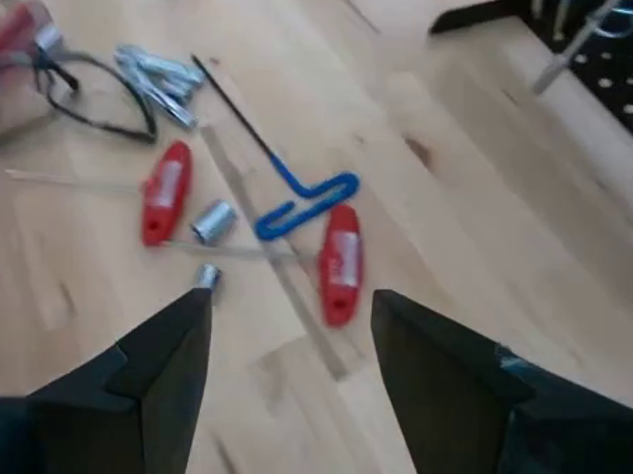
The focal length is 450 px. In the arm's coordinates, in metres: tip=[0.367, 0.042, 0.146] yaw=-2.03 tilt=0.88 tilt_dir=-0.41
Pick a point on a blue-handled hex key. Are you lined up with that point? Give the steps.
Blue-handled hex key: at (271, 228)
Spot straight below the gripper: (287, 400)
Gap right in the picture ≈ -0.006 m
Gap up in the picture ≈ 0.103 m
Picture right, in the arm's axes = (cos(yaw), sin(yaw)) = (cos(-2.03), sin(-2.03)) = (-0.443, -0.896)
Picture up, in the arm's axes = (-sin(yaw), cos(yaw)) = (0.896, -0.443)
Move = gap right × picture right + gap up × picture up = -0.006 × (-0.443, -0.896) + 0.103 × (0.896, -0.443) = (0.095, -0.040) m
Goal = tip + move = (0.367, 0.042) + (0.095, -0.040) = (0.462, 0.002) m
Distance to move = √(0.095² + (-0.040)²) = 0.103 m
Lined up (within 0.02 m)? 0.103 ≥ 0.02, so no
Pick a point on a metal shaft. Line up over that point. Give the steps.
Metal shaft: at (586, 34)
Spot straight below the gripper: (287, 400)
Gap right in the picture ≈ 0.195 m
Gap up in the picture ≈ 0.206 m
Picture right, in the arm's axes = (cos(yaw), sin(yaw)) = (cos(-2.03), sin(-2.03)) = (-0.443, -0.896)
Picture up, in the arm's axes = (-sin(yaw), cos(yaw)) = (0.896, -0.443)
Move = gap right × picture right + gap up × picture up = 0.195 × (-0.443, -0.896) + 0.206 × (0.896, -0.443) = (0.098, -0.266) m
Goal = tip + move = (0.367, 0.042) + (0.098, -0.266) = (0.465, -0.224) m
Distance to move = √(0.098² + (-0.266)²) = 0.283 m
Lined up already (within 0.02 m)? 0.283 ≥ 0.02, so no
